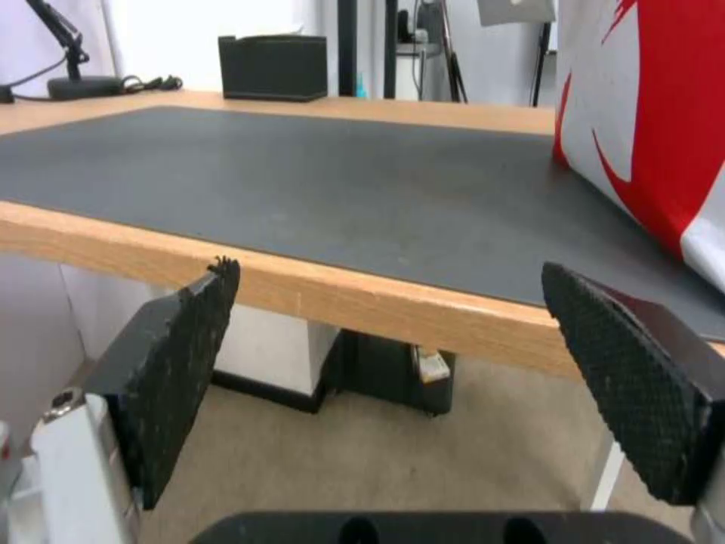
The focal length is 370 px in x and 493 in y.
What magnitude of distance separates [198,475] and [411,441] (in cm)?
66.1

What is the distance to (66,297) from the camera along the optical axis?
4.242 feet

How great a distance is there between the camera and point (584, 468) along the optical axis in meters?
1.104

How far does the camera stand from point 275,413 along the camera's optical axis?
4.146ft

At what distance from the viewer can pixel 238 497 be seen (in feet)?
3.453

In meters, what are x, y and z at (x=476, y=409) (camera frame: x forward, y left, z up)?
(1.266, -0.382, -0.358)

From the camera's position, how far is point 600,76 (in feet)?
0.932

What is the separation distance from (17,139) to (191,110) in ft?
0.843

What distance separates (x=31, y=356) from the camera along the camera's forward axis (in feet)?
3.778

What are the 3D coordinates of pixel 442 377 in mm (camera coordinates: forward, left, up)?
(1239, -258, -267)

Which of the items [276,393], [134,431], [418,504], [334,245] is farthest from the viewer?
[276,393]

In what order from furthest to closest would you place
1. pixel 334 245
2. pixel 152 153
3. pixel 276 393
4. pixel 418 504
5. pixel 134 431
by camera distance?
pixel 276 393
pixel 418 504
pixel 152 153
pixel 334 245
pixel 134 431

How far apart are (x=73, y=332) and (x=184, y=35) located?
0.961m

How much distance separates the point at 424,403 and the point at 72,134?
3.475 ft

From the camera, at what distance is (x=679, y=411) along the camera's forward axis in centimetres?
7.3

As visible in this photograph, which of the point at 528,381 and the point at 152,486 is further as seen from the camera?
the point at 528,381

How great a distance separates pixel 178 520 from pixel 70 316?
0.750m

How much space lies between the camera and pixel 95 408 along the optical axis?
7.2 centimetres

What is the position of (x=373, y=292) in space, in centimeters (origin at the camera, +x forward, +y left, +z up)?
(23.9, -0.5, -1.0)

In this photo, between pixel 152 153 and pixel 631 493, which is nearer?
pixel 152 153

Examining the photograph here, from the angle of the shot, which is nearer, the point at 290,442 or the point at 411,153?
the point at 411,153

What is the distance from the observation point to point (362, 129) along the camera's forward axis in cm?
56.5

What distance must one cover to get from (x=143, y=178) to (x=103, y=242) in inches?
4.38
